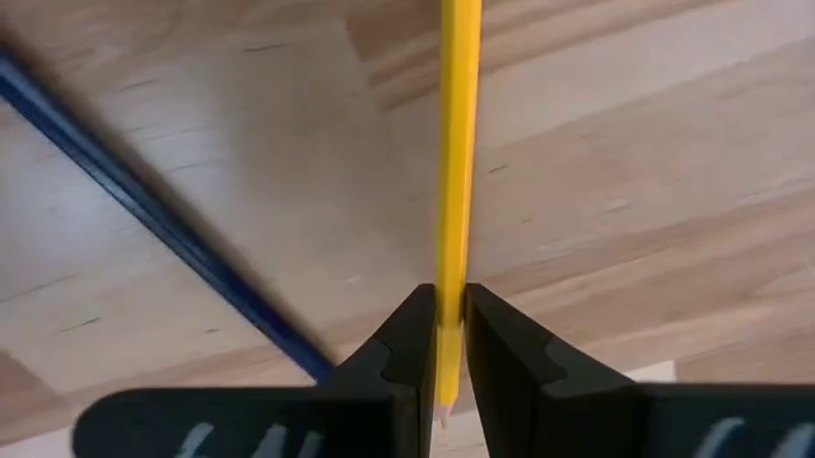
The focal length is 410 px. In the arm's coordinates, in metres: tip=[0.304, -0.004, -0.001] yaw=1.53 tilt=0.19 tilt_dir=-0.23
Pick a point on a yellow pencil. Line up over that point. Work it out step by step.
Yellow pencil: at (455, 152)
Where the gripper would land: (453, 278)
Offset right in the picture ≈ -0.002 m
Offset up in the picture ≈ 0.041 m
Picture right, in the arm's axes = (cos(yaw), sin(yaw)) = (cos(1.53), sin(1.53)) = (0.041, 0.999)
Picture up, in the arm's axes = (-sin(yaw), cos(yaw)) = (-0.999, 0.041)
Move = offset right × picture right + offset up × picture up = -0.002 × (0.041, 0.999) + 0.041 × (-0.999, 0.041) = (-0.041, 0.000) m
New position = tip + move = (0.304, -0.004) + (-0.041, 0.000) = (0.263, -0.004) m
Distance to move = √((-0.041)² + 0.000²) = 0.041 m
Lined up before the move (within 0.02 m)? 0.041 ≥ 0.02, so no
